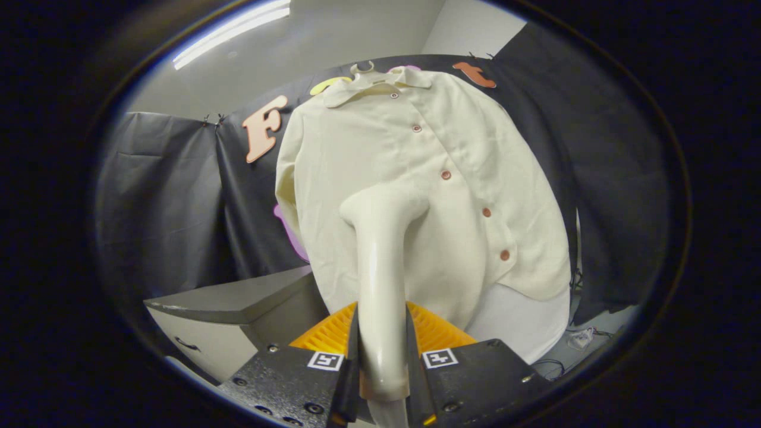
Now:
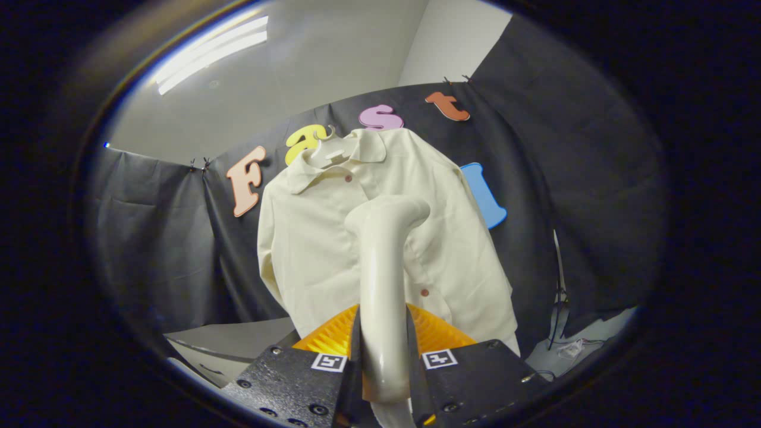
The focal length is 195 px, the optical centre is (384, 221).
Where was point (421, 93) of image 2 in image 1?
[448, 62]
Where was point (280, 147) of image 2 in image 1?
[303, 96]
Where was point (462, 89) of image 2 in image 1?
[487, 64]
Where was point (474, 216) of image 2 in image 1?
[522, 144]
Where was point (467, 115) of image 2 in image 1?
[494, 84]
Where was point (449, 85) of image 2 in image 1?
[474, 59]
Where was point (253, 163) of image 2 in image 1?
[273, 110]
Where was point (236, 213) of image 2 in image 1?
[249, 158]
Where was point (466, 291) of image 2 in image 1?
[525, 217]
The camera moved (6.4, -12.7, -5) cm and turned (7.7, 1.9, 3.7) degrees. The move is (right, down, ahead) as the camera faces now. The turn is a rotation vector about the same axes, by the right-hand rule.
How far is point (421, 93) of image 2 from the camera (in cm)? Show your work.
Match in image 1: (448, 62)
Lens distortion: too large to triangulate
Depth ≈ 86.2 cm
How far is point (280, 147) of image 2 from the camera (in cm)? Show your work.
Match in image 1: (303, 96)
Lens distortion: too large to triangulate
Depth ≈ 77.3 cm
